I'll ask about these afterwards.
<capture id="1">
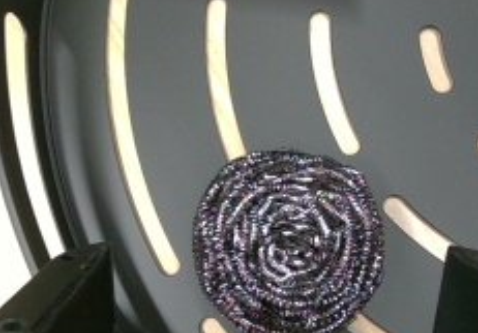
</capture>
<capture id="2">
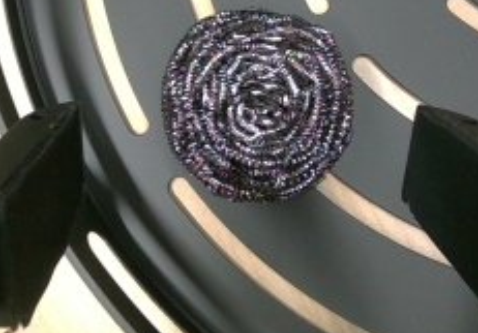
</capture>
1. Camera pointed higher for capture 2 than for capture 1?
no
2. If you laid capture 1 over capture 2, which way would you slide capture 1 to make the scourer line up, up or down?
up
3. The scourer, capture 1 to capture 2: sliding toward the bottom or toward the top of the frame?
toward the top
